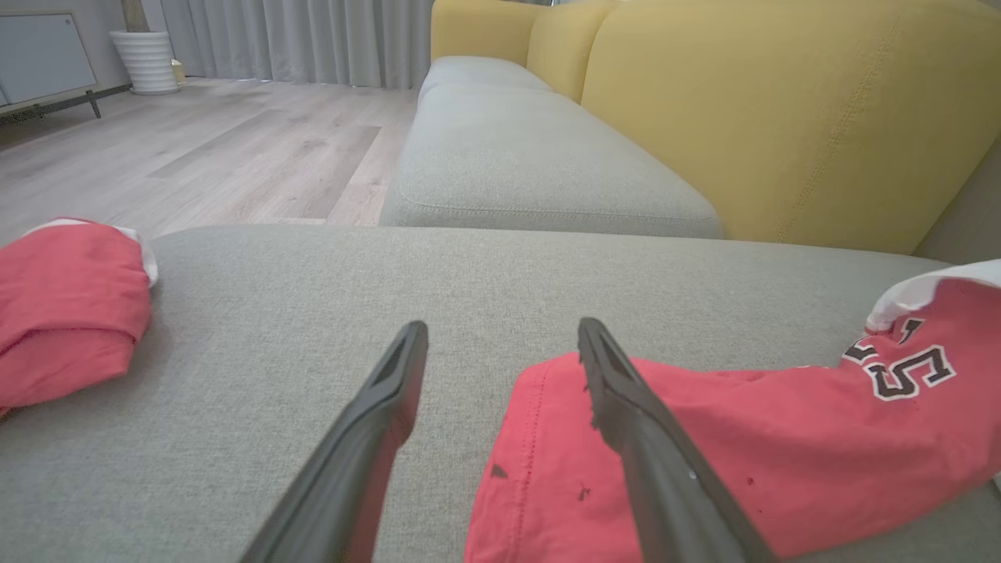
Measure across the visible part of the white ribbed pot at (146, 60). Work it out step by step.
True size ≈ 29.2 cm
Endpoints: (125, 65), (172, 56)
Apparent size = √((172 − 125)² + (65 − 56)²) = 48 px
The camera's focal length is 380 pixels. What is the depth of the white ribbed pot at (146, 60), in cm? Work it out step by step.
Depth = focal length × true size ÷ apparent size = 380 × 29.2 ÷ 48 = 231.2 cm
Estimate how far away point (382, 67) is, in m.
3.257
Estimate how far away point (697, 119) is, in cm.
76.8
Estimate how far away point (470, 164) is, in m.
0.623
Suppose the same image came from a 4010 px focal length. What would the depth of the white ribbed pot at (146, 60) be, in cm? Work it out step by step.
Depth = focal length × true size ÷ apparent size = 4010 × 29.2 ÷ 48 = 2439.4 cm
